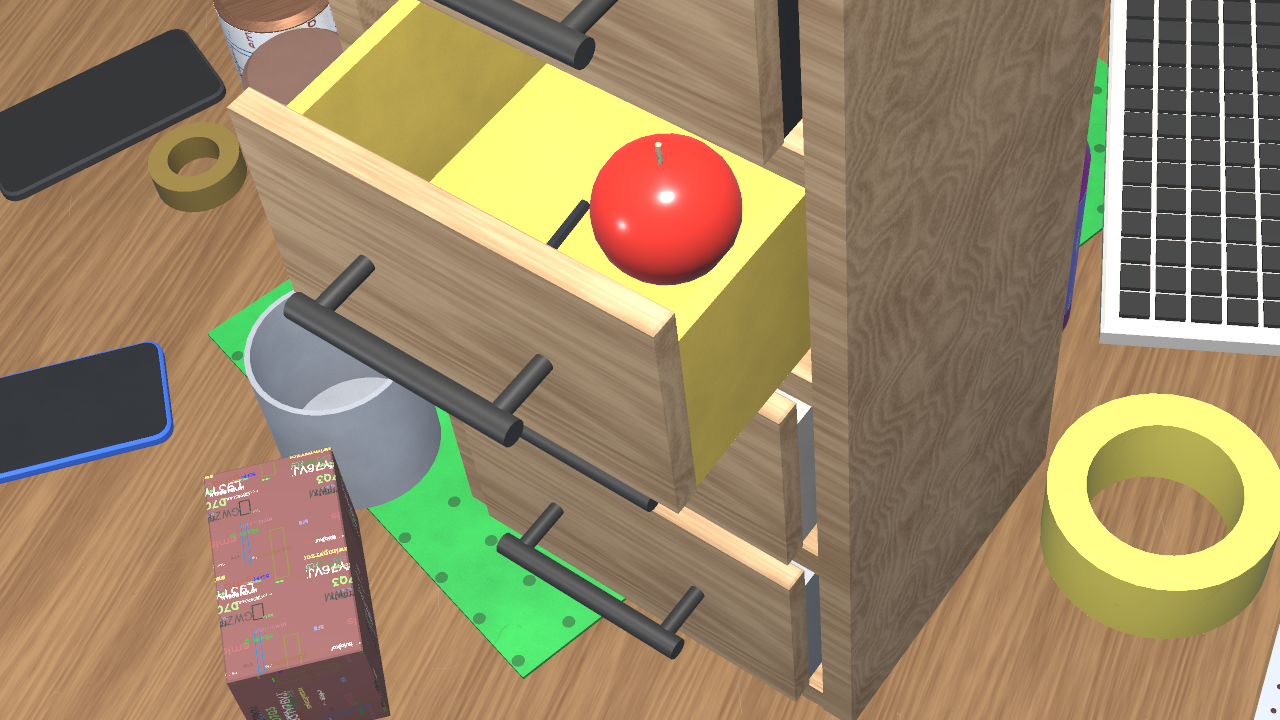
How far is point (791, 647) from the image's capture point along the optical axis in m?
0.938

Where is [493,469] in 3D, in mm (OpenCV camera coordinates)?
(-73, 54, 1011)

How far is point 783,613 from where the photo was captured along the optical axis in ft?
3.007

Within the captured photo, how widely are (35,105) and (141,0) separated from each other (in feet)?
0.364

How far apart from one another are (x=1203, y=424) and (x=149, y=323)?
59.2 cm

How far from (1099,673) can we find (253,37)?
1.925ft

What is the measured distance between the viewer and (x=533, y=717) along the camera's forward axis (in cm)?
101.3

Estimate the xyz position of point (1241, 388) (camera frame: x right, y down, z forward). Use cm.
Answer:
(32.2, 1.5, 109.0)

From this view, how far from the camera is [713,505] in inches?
34.68

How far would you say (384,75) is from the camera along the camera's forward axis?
79.0 centimetres

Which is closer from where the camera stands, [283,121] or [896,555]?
[283,121]

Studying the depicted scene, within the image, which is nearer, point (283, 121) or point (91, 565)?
point (283, 121)

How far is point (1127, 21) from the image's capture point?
4.042ft

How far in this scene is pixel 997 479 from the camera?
3.312 ft

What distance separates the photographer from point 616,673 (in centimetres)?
102.3

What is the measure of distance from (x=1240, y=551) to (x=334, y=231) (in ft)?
1.574

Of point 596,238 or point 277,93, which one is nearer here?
point 596,238
